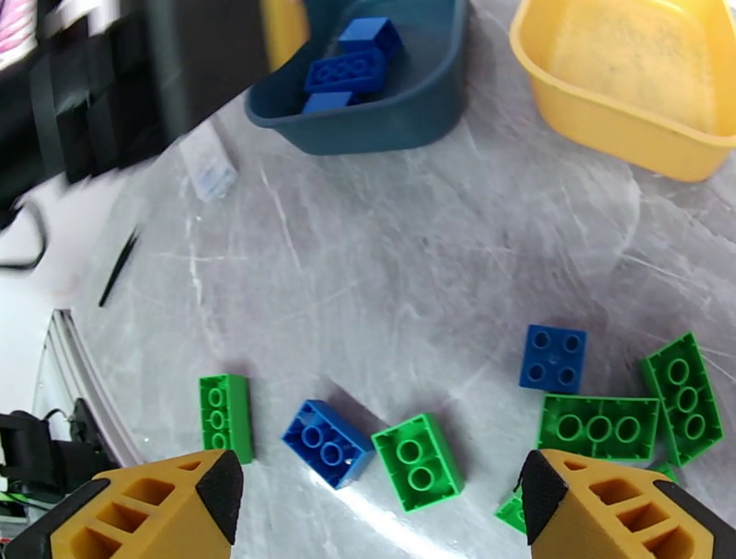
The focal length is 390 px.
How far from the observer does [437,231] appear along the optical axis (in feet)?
0.782

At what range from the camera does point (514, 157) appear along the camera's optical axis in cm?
23.1

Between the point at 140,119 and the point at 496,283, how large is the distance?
0.631ft

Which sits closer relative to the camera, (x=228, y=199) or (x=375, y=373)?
(x=375, y=373)

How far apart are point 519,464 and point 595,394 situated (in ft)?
0.183

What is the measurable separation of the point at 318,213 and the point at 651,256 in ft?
0.742

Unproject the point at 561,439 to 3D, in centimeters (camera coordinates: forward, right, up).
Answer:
(15.9, 8.9, -7.6)

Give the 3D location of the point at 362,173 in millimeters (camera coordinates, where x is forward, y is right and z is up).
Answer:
(273, -10, 78)

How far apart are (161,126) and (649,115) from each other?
0.202 meters

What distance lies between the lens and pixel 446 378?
0.212m

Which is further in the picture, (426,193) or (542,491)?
(426,193)

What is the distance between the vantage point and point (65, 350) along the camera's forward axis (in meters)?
0.409

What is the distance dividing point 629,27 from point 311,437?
1.307ft

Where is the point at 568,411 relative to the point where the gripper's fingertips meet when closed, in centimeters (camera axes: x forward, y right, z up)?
(7.5, 9.1, -1.4)

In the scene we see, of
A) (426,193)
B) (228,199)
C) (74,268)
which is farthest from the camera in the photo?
(74,268)

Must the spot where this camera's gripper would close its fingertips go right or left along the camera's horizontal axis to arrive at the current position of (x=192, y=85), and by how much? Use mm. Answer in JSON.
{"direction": "left", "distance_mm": 50}

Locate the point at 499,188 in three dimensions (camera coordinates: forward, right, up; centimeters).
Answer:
(23.0, 7.6, 5.8)

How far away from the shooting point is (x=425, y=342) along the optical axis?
222 mm

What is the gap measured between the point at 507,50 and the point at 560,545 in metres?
0.318

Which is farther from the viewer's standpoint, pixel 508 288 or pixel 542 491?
pixel 508 288

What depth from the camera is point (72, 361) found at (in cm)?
39.0

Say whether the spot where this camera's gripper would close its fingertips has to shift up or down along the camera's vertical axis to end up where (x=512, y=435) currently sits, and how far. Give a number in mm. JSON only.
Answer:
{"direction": "down", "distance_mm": 34}

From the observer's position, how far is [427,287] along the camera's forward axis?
0.231 metres

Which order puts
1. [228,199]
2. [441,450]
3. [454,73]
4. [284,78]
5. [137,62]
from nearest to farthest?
[137,62]
[441,450]
[454,73]
[284,78]
[228,199]

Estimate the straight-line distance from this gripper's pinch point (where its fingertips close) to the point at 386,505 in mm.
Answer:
140

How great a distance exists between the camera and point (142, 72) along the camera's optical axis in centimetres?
7.7

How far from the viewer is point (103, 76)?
2.71 inches
